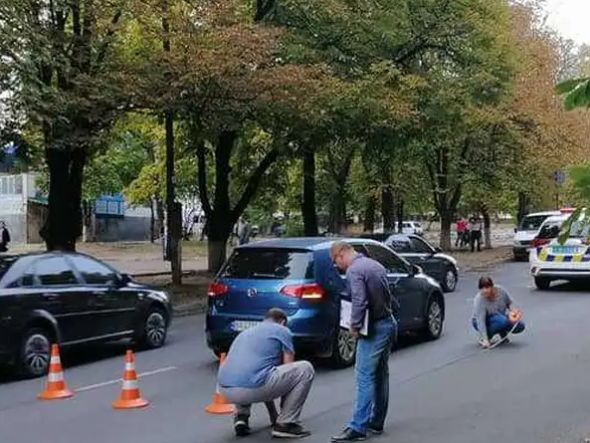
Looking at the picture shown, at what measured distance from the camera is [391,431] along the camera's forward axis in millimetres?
8036

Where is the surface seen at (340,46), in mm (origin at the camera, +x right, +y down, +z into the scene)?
(1204, -4615, 24936)

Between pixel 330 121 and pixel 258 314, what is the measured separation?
12125mm

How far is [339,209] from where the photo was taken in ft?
111

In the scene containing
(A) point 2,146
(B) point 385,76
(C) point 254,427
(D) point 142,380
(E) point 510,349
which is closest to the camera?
(C) point 254,427

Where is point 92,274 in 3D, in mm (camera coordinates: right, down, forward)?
(-2784, 723, 12940)

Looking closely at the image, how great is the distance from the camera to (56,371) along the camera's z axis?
9.95 m

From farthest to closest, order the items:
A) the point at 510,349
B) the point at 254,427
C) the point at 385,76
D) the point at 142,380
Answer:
the point at 385,76, the point at 510,349, the point at 142,380, the point at 254,427

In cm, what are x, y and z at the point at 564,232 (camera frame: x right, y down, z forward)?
(125, 5, 442)

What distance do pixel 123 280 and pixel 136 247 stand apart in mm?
37259

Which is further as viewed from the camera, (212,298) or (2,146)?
(2,146)

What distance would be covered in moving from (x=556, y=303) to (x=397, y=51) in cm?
1096

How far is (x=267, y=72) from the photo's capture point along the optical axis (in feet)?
63.8

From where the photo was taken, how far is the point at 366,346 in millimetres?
7730

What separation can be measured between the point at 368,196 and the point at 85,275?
1036 inches

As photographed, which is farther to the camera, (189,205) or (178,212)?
(189,205)

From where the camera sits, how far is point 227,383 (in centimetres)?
774

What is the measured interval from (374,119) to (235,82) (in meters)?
5.52

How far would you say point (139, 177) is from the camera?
42.3m

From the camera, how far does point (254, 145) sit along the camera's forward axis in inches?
1138

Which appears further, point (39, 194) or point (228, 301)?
point (39, 194)

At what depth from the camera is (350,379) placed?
10.6 metres

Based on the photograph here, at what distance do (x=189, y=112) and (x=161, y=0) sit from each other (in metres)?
2.39
